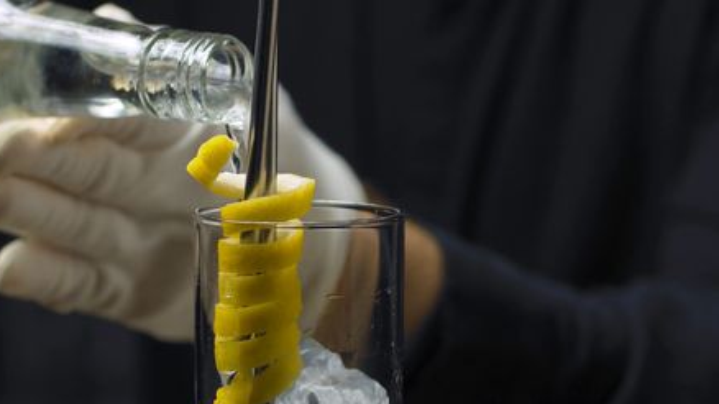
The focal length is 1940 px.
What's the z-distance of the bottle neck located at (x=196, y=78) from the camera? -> Depth: 59.8 centimetres.
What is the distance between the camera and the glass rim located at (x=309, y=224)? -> 53.5 centimetres from the camera.
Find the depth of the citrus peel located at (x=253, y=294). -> Somewhere near 54.1 centimetres.
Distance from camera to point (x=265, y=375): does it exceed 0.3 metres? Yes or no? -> Yes.
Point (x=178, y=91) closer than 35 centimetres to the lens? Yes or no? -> No.
